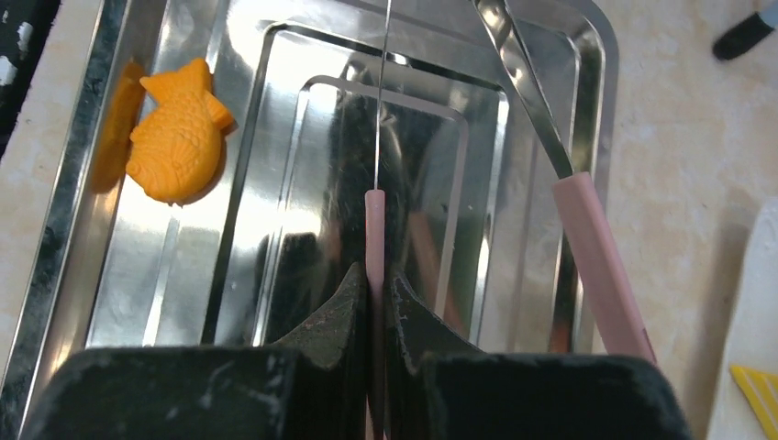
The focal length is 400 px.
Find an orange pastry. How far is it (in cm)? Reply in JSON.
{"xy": [176, 137], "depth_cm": 15.9}
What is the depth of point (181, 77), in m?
0.167
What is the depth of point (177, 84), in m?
0.166
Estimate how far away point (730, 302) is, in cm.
25.7
